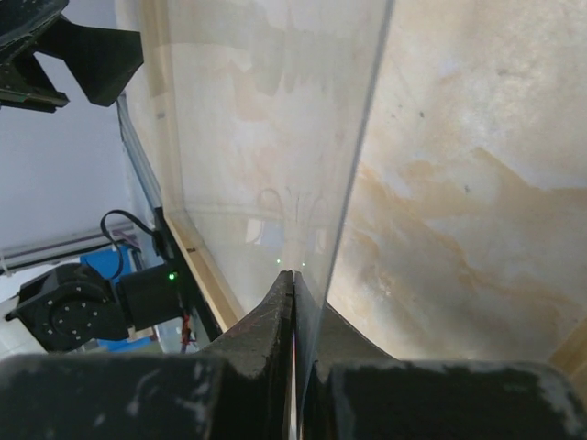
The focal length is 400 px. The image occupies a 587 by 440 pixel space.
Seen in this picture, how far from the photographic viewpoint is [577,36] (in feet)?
0.22

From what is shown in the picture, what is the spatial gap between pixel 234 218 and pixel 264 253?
0.147 ft

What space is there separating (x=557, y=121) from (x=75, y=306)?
0.40 metres

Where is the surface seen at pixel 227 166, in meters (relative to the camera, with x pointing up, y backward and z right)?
(0.033, -0.247, -0.041)

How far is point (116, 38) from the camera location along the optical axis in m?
0.32

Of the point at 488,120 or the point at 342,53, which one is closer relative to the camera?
the point at 488,120

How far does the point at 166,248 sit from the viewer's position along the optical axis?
1.543 ft

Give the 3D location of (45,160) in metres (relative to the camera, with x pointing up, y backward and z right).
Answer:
(0.088, -0.602, -0.371)

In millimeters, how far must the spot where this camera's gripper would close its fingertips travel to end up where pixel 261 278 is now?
98

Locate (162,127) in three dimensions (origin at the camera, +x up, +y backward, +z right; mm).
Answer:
(80, -350, -114)

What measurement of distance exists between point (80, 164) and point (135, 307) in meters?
0.34

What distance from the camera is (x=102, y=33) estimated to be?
1.043 ft

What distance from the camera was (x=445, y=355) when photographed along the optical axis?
0.389 ft

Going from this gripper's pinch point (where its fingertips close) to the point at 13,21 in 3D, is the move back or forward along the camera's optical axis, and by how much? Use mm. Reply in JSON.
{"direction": "forward", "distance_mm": 83}

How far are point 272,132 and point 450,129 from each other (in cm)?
9.9

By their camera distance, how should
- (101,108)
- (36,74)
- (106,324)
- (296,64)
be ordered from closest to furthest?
(296,64) < (36,74) < (106,324) < (101,108)

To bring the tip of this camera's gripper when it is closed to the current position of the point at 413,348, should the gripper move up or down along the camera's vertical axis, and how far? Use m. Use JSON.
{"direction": "down", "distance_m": 0.022}

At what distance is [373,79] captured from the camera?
117 mm

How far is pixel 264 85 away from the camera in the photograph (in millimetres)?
178

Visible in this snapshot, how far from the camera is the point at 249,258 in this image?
0.26 metres

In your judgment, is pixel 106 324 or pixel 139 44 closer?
pixel 139 44

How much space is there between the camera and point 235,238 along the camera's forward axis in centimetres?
27.0

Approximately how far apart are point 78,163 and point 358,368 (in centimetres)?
69.8

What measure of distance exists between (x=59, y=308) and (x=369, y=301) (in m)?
0.32

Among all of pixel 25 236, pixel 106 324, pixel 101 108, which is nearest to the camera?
pixel 106 324

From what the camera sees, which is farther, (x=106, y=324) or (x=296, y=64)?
(x=106, y=324)

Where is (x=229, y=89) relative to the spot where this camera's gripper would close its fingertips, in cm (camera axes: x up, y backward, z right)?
(9.2, -6.5, -3.5)
